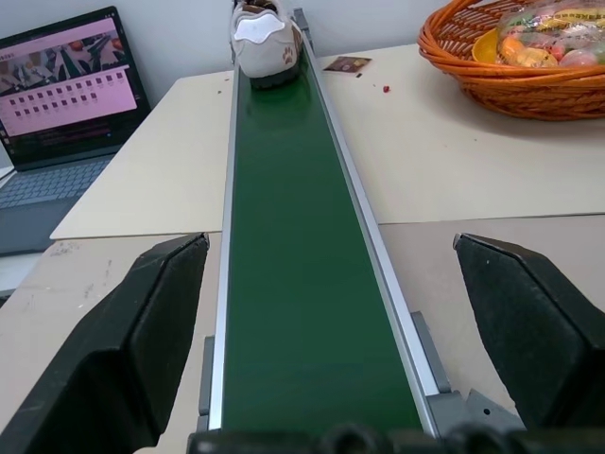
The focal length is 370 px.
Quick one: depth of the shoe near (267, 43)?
Around 350 millimetres
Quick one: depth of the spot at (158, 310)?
Around 69 millimetres
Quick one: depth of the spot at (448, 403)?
Around 132 millimetres
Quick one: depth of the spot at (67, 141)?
Around 667 millimetres
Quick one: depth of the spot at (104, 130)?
Around 649 millimetres
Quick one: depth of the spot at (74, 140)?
Around 664 millimetres
